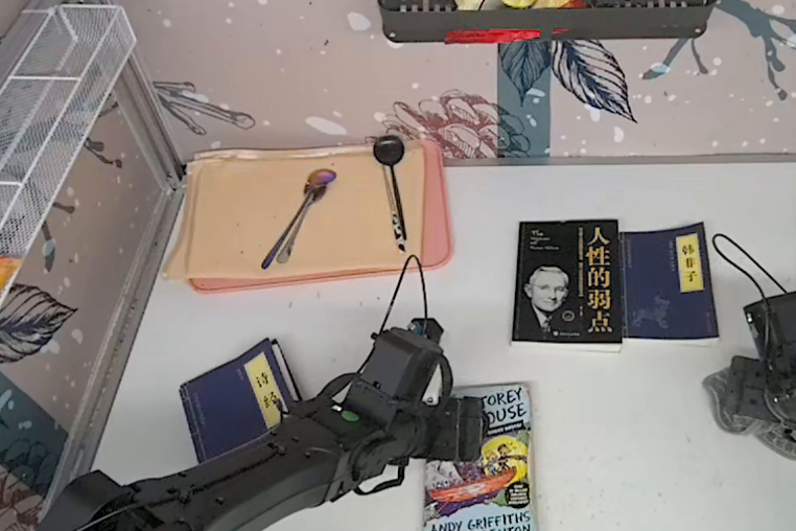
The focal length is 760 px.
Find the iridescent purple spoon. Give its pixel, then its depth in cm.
(279, 250), 111.8 cm
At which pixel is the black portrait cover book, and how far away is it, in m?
(569, 272), 1.068 m
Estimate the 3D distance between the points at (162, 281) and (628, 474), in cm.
69.7
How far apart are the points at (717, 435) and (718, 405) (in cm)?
3.7
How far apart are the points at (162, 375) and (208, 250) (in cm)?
20.3
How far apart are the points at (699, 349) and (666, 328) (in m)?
0.050
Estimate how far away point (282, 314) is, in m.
1.065
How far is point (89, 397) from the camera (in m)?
1.035
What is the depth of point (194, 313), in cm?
107.1
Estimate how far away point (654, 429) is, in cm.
92.5
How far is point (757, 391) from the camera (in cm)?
85.8
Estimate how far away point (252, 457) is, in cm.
56.0
